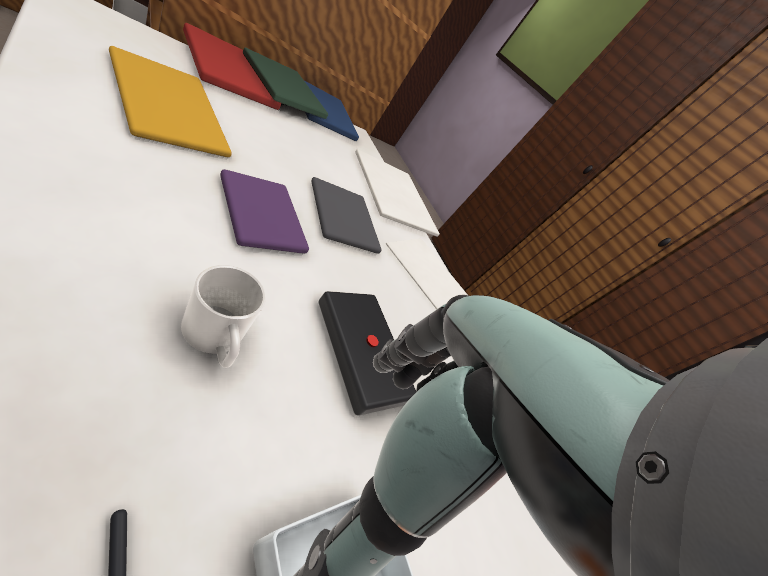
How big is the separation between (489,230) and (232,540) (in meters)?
2.388

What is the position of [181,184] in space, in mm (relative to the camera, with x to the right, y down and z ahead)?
(-366, -187, 610)

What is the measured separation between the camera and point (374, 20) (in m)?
1.205

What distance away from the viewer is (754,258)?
57.36 inches

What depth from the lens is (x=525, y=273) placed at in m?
2.219

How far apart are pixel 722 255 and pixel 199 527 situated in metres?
2.128

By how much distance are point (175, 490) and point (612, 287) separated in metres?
2.105

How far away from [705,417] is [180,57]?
1.200 metres

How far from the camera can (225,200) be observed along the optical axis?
2.131 ft

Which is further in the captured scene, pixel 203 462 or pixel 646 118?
pixel 646 118

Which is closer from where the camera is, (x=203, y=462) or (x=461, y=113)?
(x=203, y=462)

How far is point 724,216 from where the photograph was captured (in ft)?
5.043

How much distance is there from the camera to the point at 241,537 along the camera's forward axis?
35.0cm

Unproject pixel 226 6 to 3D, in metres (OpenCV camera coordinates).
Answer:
(-0.481, -0.860, 1.032)

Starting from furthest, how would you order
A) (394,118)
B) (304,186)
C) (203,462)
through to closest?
(394,118) → (304,186) → (203,462)

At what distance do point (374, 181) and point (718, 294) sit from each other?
165.6 centimetres

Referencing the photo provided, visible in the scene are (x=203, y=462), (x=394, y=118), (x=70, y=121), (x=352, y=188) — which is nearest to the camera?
(x=203, y=462)

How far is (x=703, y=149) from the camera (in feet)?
5.266

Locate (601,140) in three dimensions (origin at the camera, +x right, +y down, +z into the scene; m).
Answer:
(1.246, -0.845, 1.936)

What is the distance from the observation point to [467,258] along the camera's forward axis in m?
2.570

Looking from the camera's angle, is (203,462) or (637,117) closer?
(203,462)

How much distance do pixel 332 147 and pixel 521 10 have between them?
9.419 ft

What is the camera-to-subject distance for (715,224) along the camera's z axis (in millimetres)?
1576
